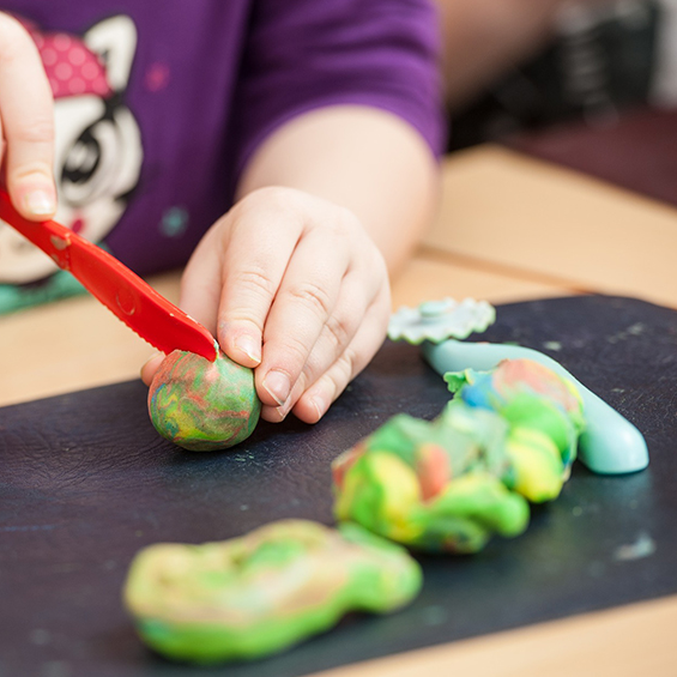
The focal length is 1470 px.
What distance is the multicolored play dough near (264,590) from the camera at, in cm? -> 35.5 centimetres from the camera.
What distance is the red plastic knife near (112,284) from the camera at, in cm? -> 47.0 centimetres from the camera.
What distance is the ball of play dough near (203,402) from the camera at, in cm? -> 45.3 centimetres from the camera.
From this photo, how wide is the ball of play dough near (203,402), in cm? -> 3.5 centimetres, roughly.
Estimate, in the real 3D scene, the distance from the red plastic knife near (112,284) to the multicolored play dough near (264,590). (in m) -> Around 0.146 metres.
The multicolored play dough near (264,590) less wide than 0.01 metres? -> no
